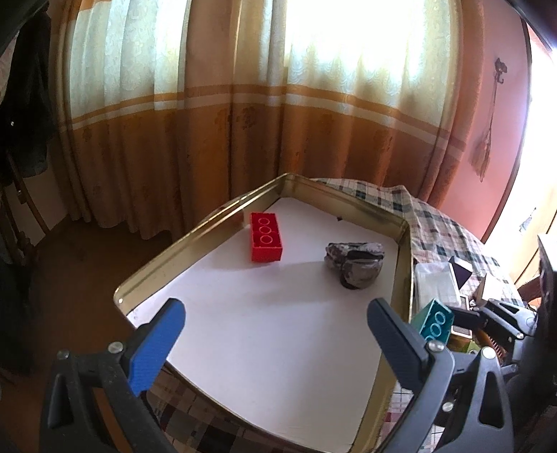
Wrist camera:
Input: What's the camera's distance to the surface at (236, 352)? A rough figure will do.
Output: That's 0.14 m.
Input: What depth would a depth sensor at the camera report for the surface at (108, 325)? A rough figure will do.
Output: About 0.66 m from the camera.
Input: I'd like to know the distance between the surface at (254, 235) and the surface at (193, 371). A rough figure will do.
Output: 0.15 m
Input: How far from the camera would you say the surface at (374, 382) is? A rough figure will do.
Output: Depth: 0.13 m.
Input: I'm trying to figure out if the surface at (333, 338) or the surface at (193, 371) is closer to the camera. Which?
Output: The surface at (193, 371) sits closer.
